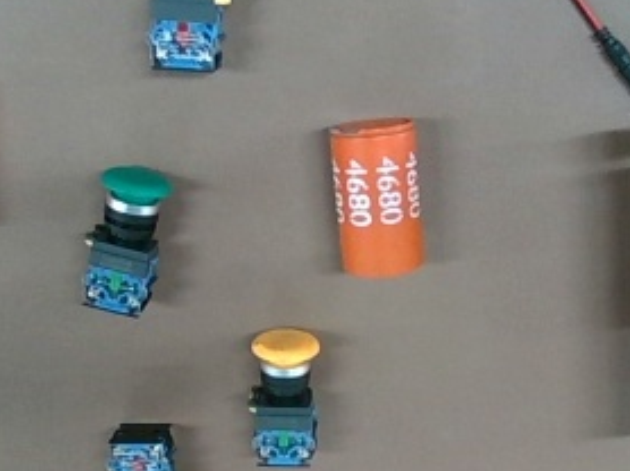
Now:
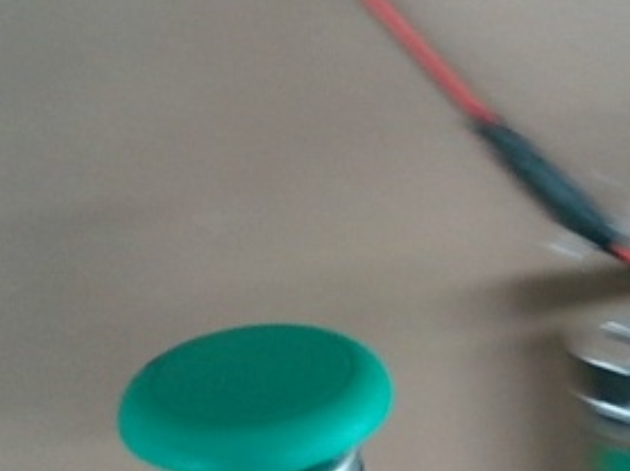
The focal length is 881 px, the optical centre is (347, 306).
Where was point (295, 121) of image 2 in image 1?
[500, 25]
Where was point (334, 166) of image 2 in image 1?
[517, 54]
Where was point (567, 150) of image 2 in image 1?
out of view
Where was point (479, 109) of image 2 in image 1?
[598, 27]
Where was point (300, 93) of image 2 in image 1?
[504, 10]
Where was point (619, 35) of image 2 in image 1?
out of view
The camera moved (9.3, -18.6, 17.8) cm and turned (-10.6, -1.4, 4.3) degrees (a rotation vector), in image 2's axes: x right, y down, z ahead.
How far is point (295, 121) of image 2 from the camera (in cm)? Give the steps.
Same point in image 1: (500, 25)
Lens distortion: small
With the camera's turn undone = (500, 25) rotated by (10.6, 1.4, -4.3) degrees = (506, -183)
Parallax in y = -183 - 121 = -304 px
Pixels from centre = -183 - 306 = -489 px
Depth = (focal length · move down - pixels from centre · move ahead) / parallax = (881 · (-18.6) - (-489) · 17.8) / (-304) = (-16386.6 - (-8704.2)) / (-304) = -7682.4 / (-304) = 25.3 cm
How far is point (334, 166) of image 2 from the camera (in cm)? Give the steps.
Same point in image 1: (517, 54)
Lens distortion: small
With the camera's turn undone = (517, 54) rotated by (10.6, 1.4, -4.3) degrees = (526, -151)
Parallax in y = -151 - 166 = -317 px
Pixels from centre = -151 - 306 = -457 px
Depth = (focal length · move down - pixels from centre · move ahead) / parallax = (881 · (-18.6) - (-457) · 17.8) / (-317) = (-16386.6 - (-8134.6)) / (-317) = -8252 / (-317) = 26.0 cm
